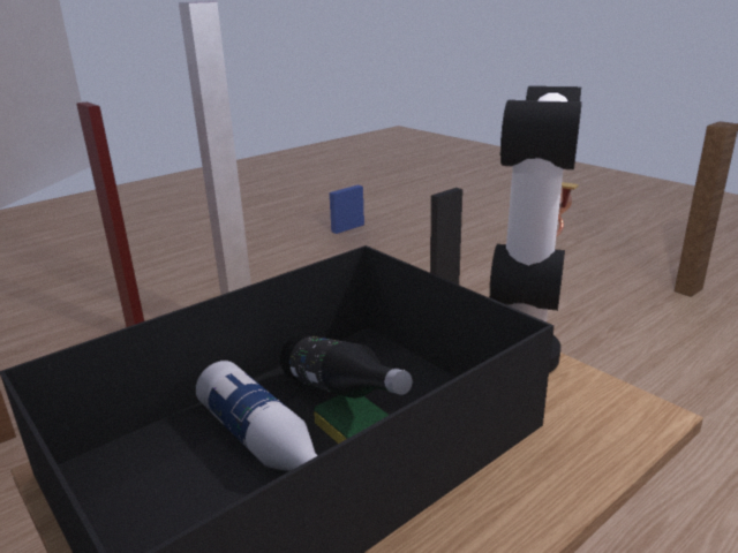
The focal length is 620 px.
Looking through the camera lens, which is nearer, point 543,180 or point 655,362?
point 543,180

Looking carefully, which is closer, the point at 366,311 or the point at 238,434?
the point at 238,434

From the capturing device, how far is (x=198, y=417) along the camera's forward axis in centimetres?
95.7

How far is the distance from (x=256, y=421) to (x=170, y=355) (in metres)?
0.190

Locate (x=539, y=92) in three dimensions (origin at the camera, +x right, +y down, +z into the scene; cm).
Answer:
(35.4, -38.3, 129.9)

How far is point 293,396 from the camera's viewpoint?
998 mm

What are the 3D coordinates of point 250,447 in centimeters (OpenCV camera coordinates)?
(-15.8, 22.9, 83.7)

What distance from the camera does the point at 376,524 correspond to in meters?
0.722

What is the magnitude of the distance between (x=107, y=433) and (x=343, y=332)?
1.416ft

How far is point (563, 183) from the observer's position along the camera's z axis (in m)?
1.383

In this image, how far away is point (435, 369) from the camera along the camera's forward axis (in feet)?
3.470

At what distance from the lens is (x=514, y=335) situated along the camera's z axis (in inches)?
35.58

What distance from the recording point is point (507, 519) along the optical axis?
2.505 ft

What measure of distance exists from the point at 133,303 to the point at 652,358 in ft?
7.272

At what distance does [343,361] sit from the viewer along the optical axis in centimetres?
85.3

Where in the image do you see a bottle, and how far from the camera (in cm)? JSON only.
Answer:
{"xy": [255, 416], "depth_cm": 84.2}

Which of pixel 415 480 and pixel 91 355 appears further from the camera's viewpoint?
pixel 91 355

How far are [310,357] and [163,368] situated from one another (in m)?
0.221
